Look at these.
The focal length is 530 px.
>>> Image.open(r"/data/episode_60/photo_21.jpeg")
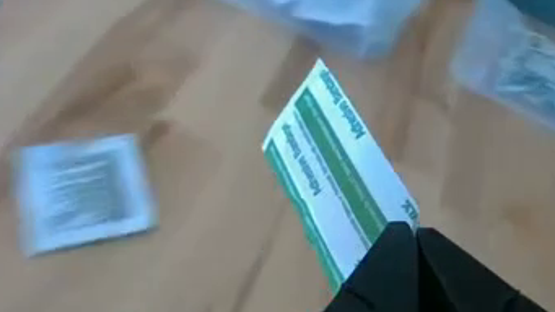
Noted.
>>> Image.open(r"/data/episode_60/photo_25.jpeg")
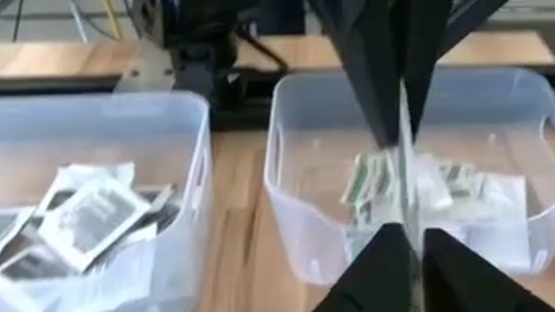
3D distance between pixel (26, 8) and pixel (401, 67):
307.4 centimetres.
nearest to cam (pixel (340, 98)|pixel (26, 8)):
Pixel (340, 98).
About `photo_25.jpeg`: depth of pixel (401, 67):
15.0 centimetres.
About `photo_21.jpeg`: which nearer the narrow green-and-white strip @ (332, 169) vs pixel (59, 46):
The narrow green-and-white strip @ (332, 169).
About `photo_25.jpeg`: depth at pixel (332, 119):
45.1 centimetres.
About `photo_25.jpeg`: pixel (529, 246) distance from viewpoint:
30.5 centimetres.
